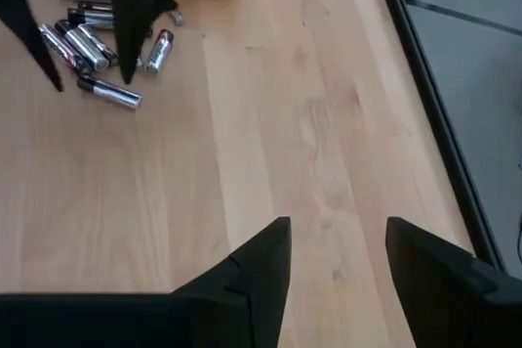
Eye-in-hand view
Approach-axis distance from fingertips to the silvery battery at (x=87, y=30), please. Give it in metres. 0.214 metres
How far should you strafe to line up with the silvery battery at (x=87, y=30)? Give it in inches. left by 8.3 inches
